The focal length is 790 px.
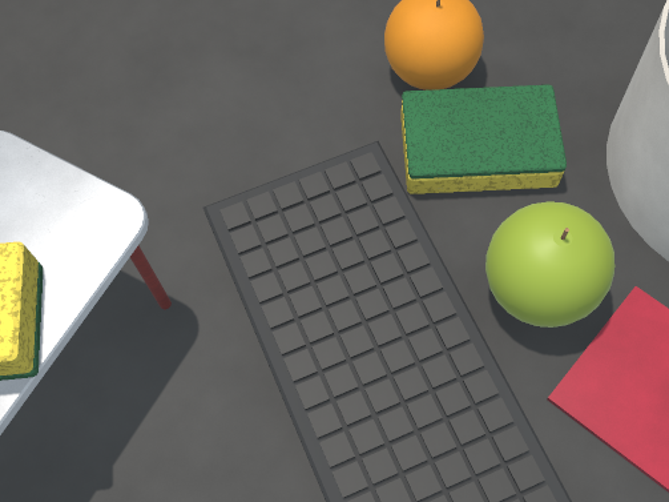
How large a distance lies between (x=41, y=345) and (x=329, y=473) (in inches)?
6.91

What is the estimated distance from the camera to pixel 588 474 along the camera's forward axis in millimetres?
464

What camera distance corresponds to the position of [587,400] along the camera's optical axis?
47.9 centimetres

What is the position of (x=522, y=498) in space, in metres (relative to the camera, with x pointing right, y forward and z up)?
(0.108, 0.445, -0.142)

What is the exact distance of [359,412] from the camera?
18.41 inches

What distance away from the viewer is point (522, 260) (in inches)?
18.00

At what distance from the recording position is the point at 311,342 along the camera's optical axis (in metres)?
0.490

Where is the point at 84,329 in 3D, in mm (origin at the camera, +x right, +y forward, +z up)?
(-163, 515, -51)

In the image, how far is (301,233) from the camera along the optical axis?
0.522 m

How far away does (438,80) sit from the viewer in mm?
556

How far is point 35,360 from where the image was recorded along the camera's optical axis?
38.7 cm

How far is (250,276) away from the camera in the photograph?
0.510 metres

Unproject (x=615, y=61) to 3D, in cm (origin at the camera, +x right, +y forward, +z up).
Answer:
(20.9, 59.8, 14.0)
